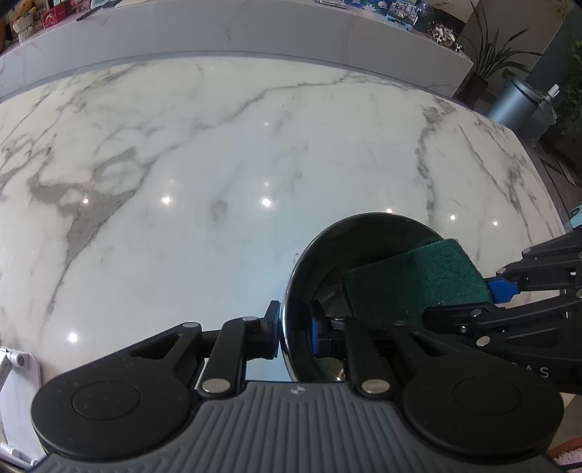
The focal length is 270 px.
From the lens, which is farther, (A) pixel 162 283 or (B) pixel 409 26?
(B) pixel 409 26

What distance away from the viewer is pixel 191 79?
29.9cm

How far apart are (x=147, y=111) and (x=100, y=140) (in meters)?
0.066

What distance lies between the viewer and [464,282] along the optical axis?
0.149 m

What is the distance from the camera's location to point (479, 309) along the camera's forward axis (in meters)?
0.122

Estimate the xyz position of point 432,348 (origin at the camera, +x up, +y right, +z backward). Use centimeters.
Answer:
(-3.6, 4.6, -7.9)

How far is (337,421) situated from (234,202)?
0.670 ft

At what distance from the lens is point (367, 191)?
0.262 metres

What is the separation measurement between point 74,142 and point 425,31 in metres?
1.682

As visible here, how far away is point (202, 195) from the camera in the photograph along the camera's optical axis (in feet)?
0.738

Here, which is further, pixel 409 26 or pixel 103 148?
pixel 409 26

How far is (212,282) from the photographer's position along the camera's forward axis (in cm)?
19.4

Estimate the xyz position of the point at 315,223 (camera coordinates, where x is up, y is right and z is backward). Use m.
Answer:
(0.017, 0.016, -0.234)

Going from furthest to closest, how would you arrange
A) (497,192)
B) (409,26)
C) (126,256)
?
(409,26) → (497,192) → (126,256)

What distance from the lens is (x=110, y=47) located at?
87.2cm

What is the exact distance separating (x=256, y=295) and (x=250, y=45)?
134.5 centimetres

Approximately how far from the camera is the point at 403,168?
0.291 metres

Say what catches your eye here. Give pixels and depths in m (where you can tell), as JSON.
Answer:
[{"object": "white stand", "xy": [14, 364]}, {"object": "white marble table", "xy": [218, 153], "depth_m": 0.248}, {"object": "grey bin", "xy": [516, 102]}, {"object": "shiny steel bowl", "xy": [327, 262], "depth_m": 0.162}, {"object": "potted plant", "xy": [487, 61], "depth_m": 1.078}, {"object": "raised marble counter", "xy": [254, 32], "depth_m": 1.002}]
